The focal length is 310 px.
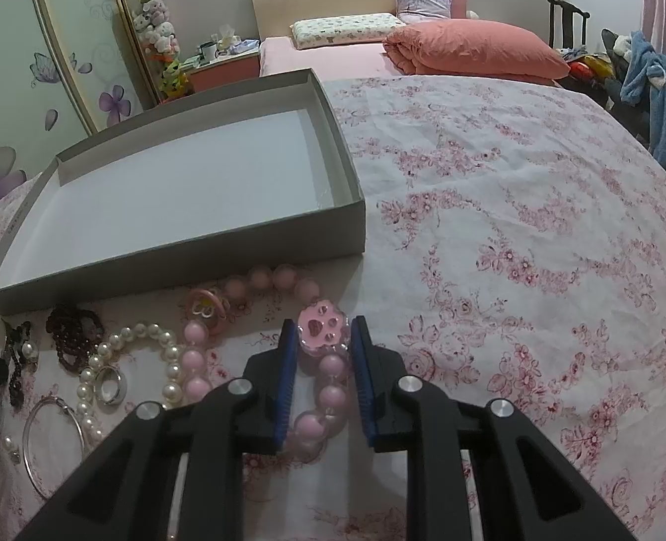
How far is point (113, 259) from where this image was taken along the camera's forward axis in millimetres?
121

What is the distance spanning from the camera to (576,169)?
0.615 feet

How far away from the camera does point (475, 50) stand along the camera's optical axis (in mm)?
778

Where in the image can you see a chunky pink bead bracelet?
[323, 328]

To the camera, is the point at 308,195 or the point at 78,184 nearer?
the point at 308,195

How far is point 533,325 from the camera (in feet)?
0.401

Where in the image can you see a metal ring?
(110, 385)

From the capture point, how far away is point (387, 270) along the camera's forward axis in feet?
0.489

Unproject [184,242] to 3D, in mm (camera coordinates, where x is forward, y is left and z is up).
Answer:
(122, 65, 12)

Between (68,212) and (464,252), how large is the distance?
0.339m

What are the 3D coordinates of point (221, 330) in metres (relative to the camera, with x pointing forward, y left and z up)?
(0.136, 0.052, -0.029)

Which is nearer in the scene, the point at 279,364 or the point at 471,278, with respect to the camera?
the point at 279,364

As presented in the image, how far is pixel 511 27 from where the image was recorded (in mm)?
802

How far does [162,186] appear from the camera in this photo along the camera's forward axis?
20.8cm

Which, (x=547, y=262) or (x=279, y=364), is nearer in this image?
(x=279, y=364)

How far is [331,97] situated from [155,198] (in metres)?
0.196

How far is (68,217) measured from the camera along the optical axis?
0.207 meters

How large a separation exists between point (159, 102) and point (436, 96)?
7.392 ft

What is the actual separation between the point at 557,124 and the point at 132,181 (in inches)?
16.93
